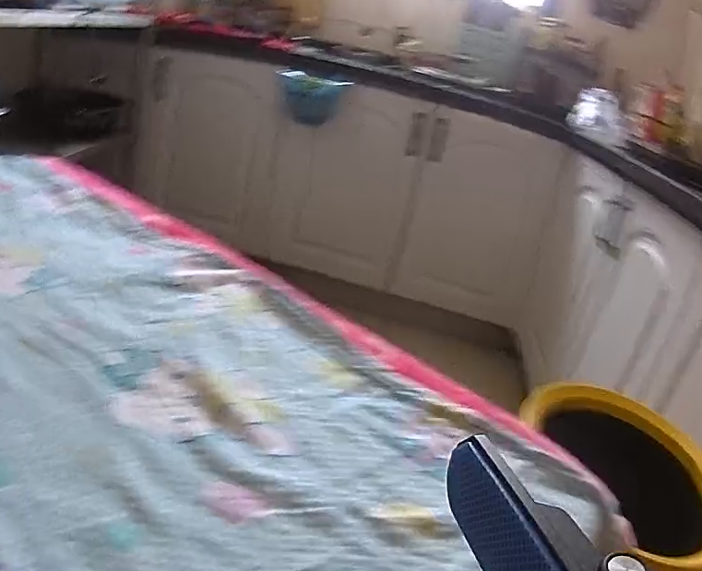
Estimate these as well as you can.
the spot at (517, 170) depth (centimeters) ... 156
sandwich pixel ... Not in frame
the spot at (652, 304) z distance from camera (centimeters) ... 92
